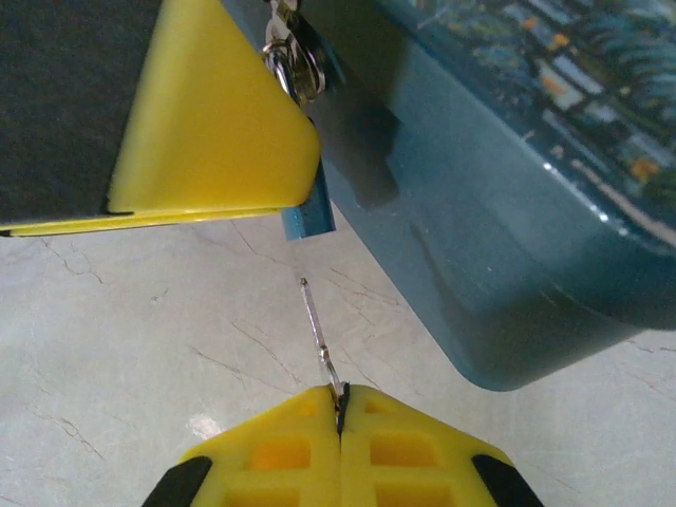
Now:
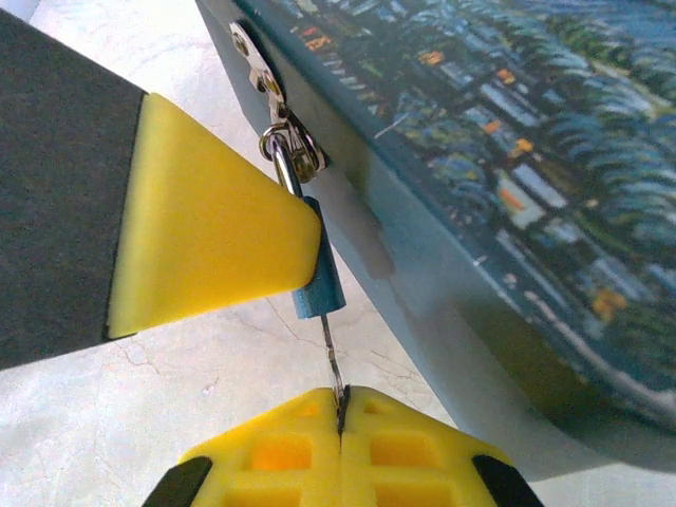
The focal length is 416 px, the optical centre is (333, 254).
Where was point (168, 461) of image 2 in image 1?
[108, 369]
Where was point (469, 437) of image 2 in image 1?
on the gripper
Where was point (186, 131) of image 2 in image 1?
moved
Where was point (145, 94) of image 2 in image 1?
moved
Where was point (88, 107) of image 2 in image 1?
out of view
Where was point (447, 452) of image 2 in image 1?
on the gripper
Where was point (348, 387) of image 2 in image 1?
on the gripper
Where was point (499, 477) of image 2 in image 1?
on the gripper
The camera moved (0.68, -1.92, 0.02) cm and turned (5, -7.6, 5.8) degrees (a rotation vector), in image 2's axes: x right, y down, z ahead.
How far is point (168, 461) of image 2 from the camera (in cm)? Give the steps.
Match in image 1: (108, 369)
Lens distortion: small
Corrected for the turn = (108, 369) rotated by (-5, 7.6, -5.8) degrees = (183, 420)
Disparity in y = 420 - 461 = -41 px
Pixels from centre = 420 - 254 = 166 px
Depth = (focal length · move down - pixels from centre · move ahead) / disparity = (416 · (-1.92) - 166 · 0.02) / (-41) = (-798.72 - 3.32) / (-41) = -802.04 / (-41) = 19.6 cm
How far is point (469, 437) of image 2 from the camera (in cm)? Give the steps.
Match in image 1: it moves with the camera, so can't triangulate
Estimated depth ≈ 6.8 cm
